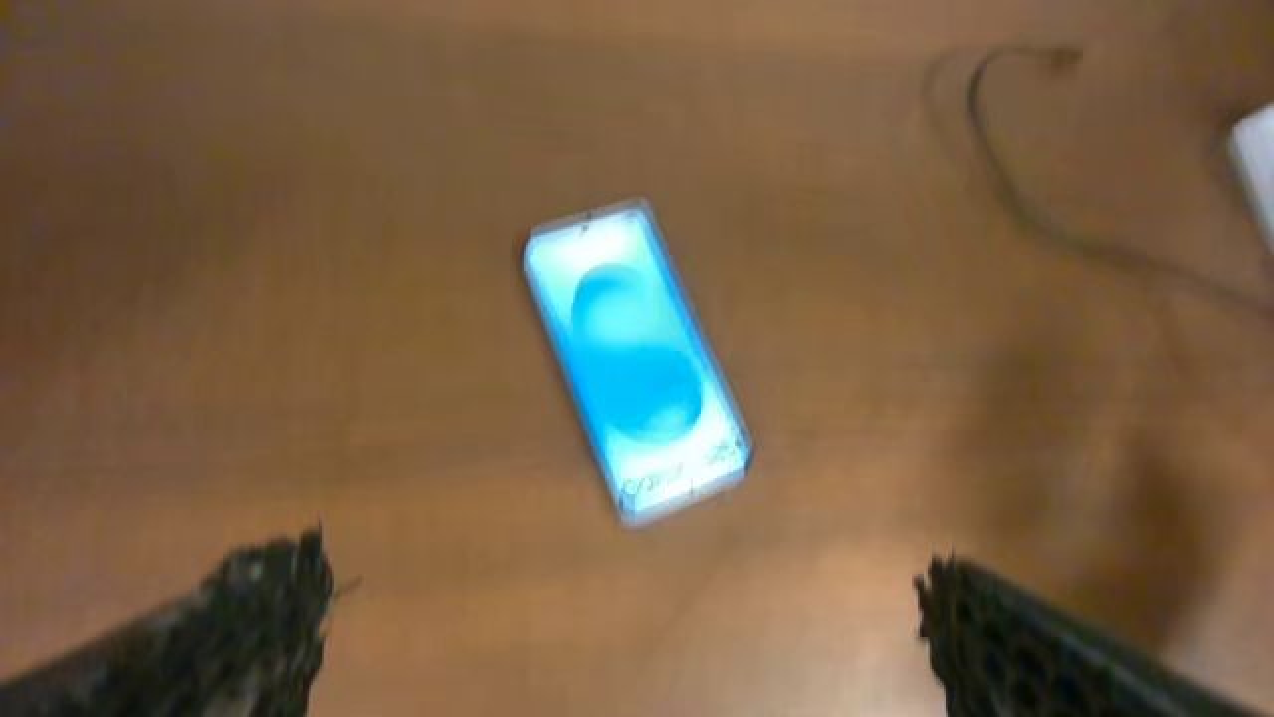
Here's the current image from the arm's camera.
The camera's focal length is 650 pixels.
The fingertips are 9.1 in off the tabletop.
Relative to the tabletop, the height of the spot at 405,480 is 0.0 in.
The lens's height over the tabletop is 13.0 in.
